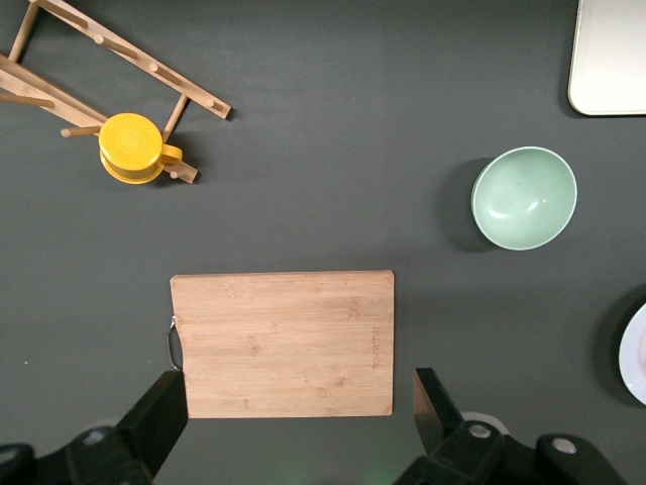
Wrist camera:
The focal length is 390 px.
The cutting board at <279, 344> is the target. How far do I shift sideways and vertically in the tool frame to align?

Left: 62 millimeters, down: 123 millimeters.

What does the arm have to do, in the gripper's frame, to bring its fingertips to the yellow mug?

Left: 211 millimeters, up: 147 millimeters, forward: 295 millimeters.

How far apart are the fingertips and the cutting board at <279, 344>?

445 millimeters.

